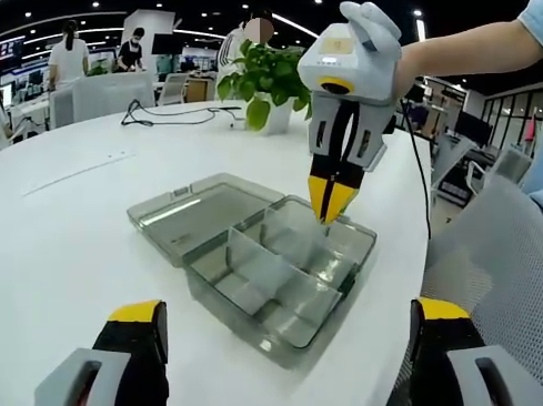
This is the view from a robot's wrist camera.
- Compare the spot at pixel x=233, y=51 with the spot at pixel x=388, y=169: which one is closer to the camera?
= spot at pixel x=388, y=169
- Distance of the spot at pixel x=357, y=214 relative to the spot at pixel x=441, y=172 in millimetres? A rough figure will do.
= 1226
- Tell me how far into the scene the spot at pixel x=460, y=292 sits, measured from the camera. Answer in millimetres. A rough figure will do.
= 202
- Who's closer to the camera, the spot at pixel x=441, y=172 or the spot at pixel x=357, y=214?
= spot at pixel x=357, y=214
